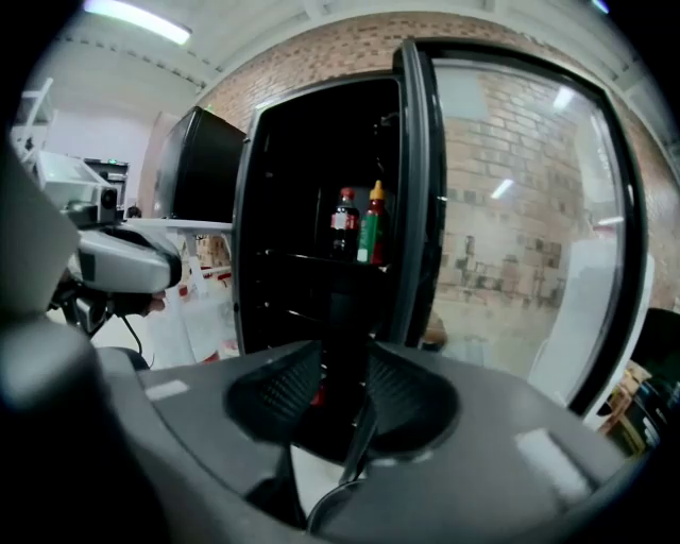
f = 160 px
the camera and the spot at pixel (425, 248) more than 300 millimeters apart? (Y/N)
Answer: N
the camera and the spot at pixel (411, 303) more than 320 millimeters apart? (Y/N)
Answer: N
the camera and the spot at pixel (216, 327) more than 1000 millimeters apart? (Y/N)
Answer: N
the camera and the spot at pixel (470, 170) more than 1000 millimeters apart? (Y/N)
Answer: N
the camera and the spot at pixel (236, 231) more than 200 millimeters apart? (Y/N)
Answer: Y
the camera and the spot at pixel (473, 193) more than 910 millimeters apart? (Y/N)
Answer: N
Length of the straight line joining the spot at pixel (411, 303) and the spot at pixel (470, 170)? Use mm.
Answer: 643
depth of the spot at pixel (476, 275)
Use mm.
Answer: 489
